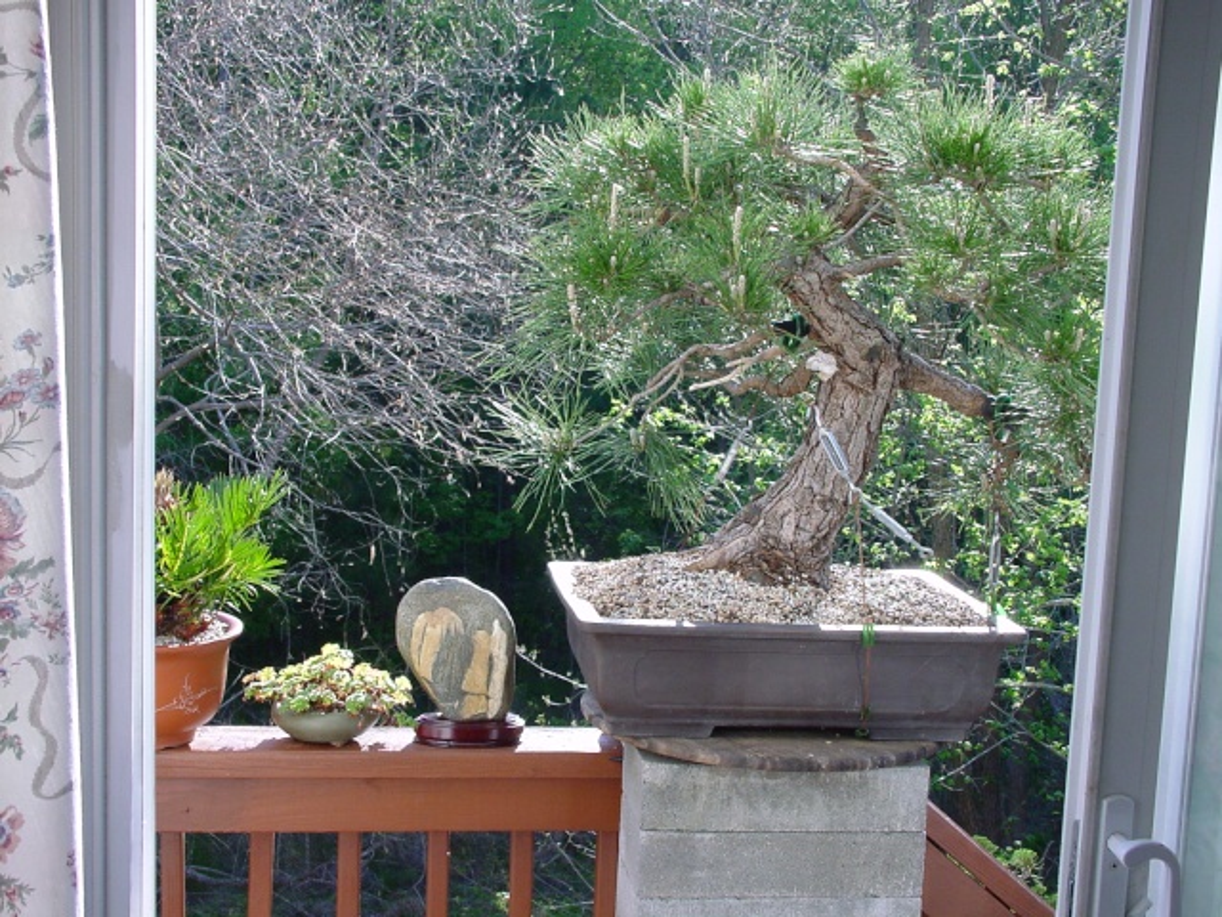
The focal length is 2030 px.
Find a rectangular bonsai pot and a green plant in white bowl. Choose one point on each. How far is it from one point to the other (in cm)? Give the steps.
Rectangular bonsai pot: pixel (785, 673), depth ~ 275.0 cm
Green plant in white bowl: pixel (331, 696), depth ~ 288.6 cm
Difference across the image ~ 63.7 cm
Depth difference = 288.6 - 275.0 = 13.6 cm
Total distance = sqrt(difference across the image**2 + depth difference**2) = sqrt(63.7**2 + 13.6**2) = 65.1 cm
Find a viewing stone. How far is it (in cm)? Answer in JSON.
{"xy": [459, 648], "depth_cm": 291.7}
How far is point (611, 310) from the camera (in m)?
2.802
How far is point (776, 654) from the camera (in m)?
2.741
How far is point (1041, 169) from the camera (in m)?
2.734
